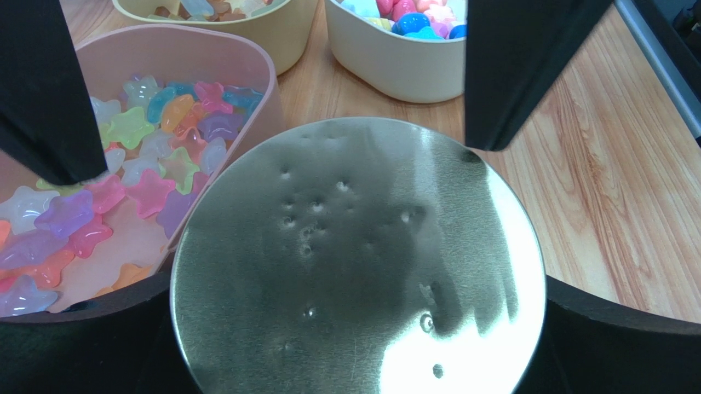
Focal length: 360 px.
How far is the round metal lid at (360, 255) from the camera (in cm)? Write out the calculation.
Physical size ≈ 8.0 cm
Edge pixels: (175, 255), (541, 255)
Apparent size = 541 - 175 = 366 px
Distance from the camera = focal length * physical size / apparent size = 360 * 8.0 / 366 = 7.9 cm
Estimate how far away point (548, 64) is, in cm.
6.9
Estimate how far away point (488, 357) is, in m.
0.066
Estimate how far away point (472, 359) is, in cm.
6.6
